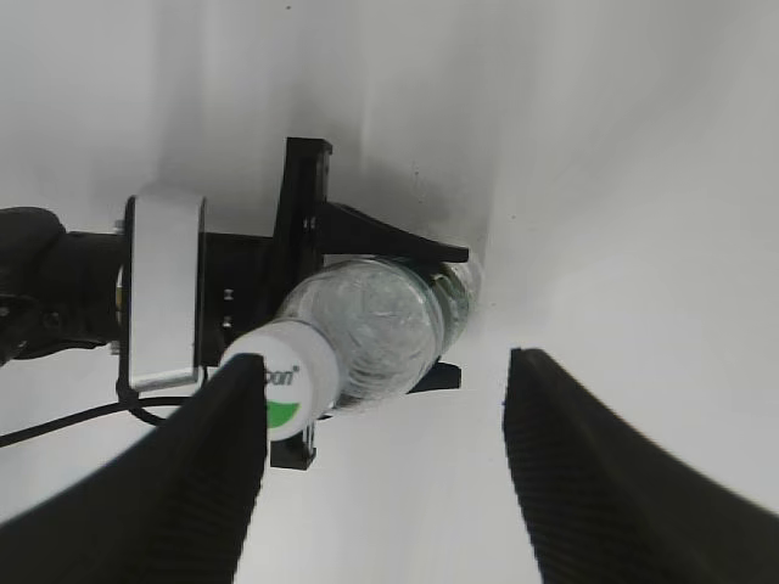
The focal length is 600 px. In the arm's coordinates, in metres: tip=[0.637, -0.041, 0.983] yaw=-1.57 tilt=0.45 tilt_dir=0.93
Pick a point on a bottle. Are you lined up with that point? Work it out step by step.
Bottle: pixel (379, 323)
Where the gripper would land: (519, 257)
Error right in the image: about -0.035 m
Error up in the image: about -0.010 m
Image right, in the arm's axes = (cos(yaw), sin(yaw)) = (cos(-1.57), sin(-1.57)) = (0.001, -1.000)
Image up, in the arm's axes = (-sin(yaw), cos(yaw)) = (1.000, 0.001)
Move = error right * image right + error up * image up = -0.035 * (0.001, -1.000) + (-0.010) * (1.000, 0.001) = (-0.010, 0.035) m
Target = tip + move = (0.637, -0.041) + (-0.010, 0.035) = (0.627, -0.006) m
Distance to move = sqrt((-0.010)^2 + 0.035^2) = 0.036 m
Lined up (within 0.02 m)? 0.036 >= 0.02, so no
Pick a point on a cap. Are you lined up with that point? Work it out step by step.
Cap: pixel (281, 378)
Where the gripper would land: (519, 257)
Error right in the image: about -0.036 m
Error up in the image: about -0.008 m
Image right, in the arm's axes = (cos(yaw), sin(yaw)) = (cos(-1.57), sin(-1.57)) = (0.001, -1.000)
Image up, in the arm's axes = (-sin(yaw), cos(yaw)) = (1.000, 0.001)
Move = error right * image right + error up * image up = -0.036 * (0.001, -1.000) + (-0.008) * (1.000, 0.001) = (-0.008, 0.036) m
Target = tip + move = (0.637, -0.041) + (-0.008, 0.036) = (0.629, -0.005) m
Distance to move = sqrt((-0.008)^2 + 0.036^2) = 0.037 m
Lined up (within 0.02 m)? 0.037 >= 0.02, so no
